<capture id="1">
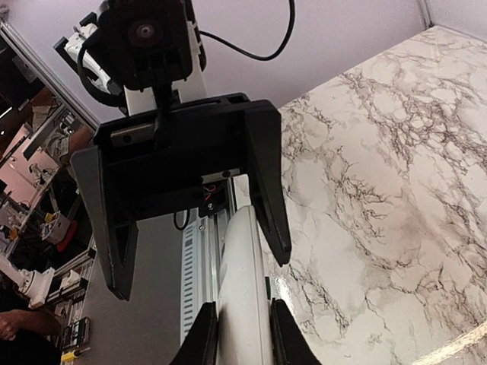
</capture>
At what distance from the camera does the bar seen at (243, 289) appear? 9.0 centimeters
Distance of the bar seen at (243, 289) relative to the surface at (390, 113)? 46.4 centimeters
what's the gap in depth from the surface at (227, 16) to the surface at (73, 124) 31.5 centimeters
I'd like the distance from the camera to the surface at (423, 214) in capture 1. 27.8 centimeters
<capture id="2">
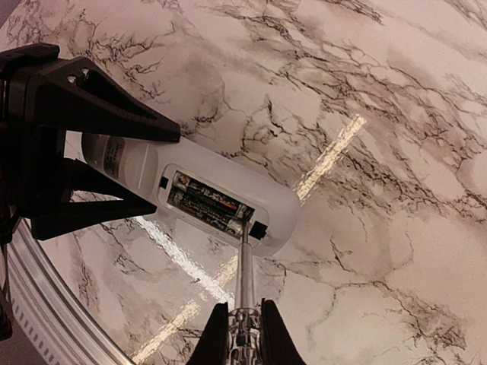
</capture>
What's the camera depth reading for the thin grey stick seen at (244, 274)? 10.4 centimeters
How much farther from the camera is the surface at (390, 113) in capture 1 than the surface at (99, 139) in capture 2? 28.5 centimeters
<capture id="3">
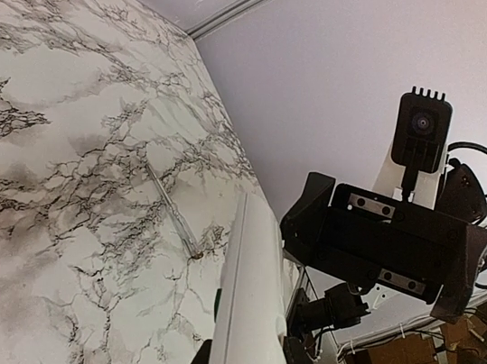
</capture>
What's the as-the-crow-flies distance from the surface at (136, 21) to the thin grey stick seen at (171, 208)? 36.6 centimeters
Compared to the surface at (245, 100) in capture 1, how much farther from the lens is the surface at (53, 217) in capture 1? 179.7 centimeters
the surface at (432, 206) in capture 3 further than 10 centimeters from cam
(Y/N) Y
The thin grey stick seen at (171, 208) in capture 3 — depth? 36.9 centimeters
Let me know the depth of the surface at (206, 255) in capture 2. 18.8 centimeters
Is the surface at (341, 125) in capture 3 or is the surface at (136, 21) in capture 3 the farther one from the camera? The surface at (341, 125) in capture 3
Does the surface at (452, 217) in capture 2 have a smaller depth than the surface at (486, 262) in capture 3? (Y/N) Y
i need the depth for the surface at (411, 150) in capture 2 17.0 centimeters
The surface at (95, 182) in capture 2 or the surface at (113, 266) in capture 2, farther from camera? The surface at (113, 266) in capture 2
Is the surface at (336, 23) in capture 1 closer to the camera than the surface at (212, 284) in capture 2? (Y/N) N
